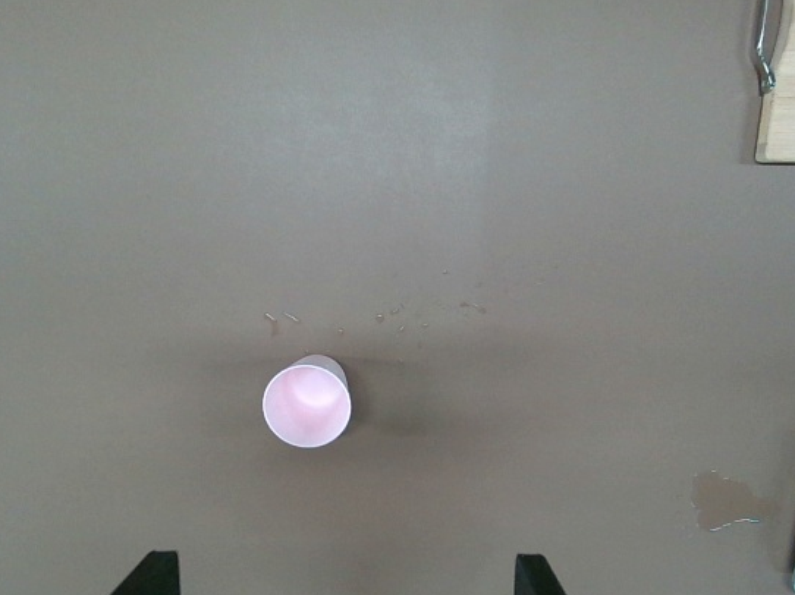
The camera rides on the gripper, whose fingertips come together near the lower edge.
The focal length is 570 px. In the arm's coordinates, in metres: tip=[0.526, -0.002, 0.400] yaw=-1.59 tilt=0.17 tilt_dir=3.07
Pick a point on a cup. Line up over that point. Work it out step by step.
Cup: at (308, 403)
Going straight down, the gripper lands at: (378, 311)
Error right in the image ~ -0.070 m
Error up in the image ~ -0.089 m
Image right, in the arm's axes = (cos(yaw), sin(yaw)) = (cos(-1.59), sin(-1.59)) = (-0.019, -1.000)
Image up, in the arm's axes = (-sin(yaw), cos(yaw)) = (1.000, -0.019)
Move = error right * image right + error up * image up = -0.070 * (-0.019, -1.000) + (-0.089) * (1.000, -0.019) = (-0.088, 0.072) m
Target = tip + move = (0.526, -0.002) + (-0.088, 0.072) = (0.438, 0.070) m
Distance to move = sqrt((-0.088)**2 + 0.072**2) = 0.114 m
Lined up before the move (within 0.02 m)? 0.114 >= 0.02, so no
